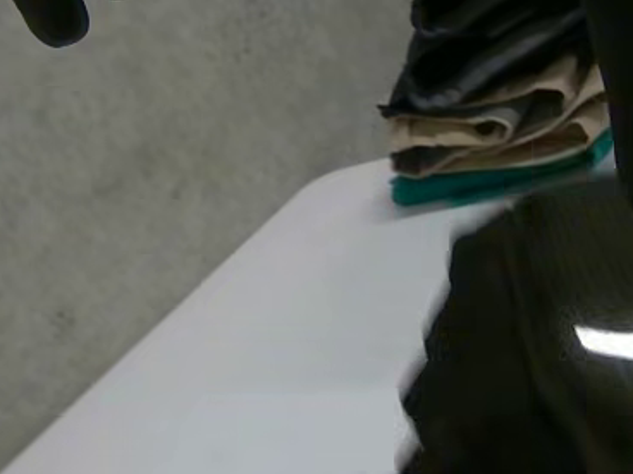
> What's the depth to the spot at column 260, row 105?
93.7 centimeters
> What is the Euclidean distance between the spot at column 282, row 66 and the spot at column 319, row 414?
64.6 centimeters
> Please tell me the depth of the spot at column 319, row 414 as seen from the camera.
45.7 centimeters
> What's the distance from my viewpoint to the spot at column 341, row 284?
62.0 centimeters
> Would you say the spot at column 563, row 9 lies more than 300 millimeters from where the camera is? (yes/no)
yes
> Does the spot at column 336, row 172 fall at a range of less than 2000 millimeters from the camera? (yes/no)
yes
